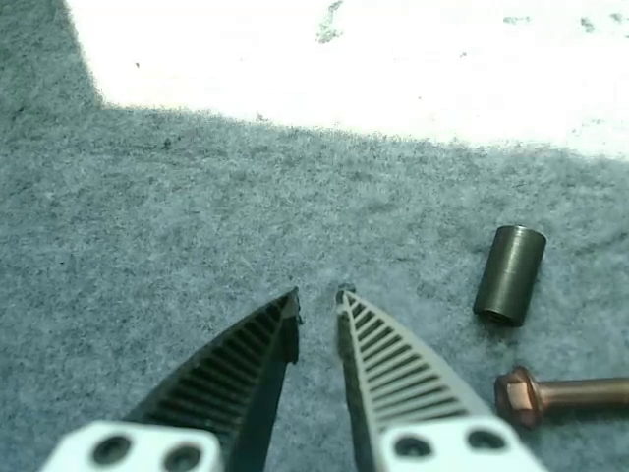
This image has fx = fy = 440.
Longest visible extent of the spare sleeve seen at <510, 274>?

Probably 3.7 cm.

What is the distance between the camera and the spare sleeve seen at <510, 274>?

That's 15.9 cm.

